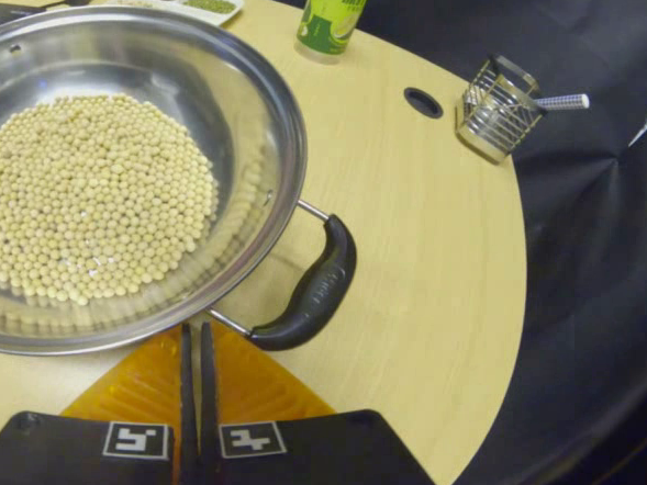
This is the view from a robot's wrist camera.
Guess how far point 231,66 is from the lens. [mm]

About 188 millimetres.

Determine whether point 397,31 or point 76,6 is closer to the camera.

Point 76,6.

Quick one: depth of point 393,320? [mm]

About 234 millimetres.

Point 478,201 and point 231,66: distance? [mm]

About 271 millimetres.

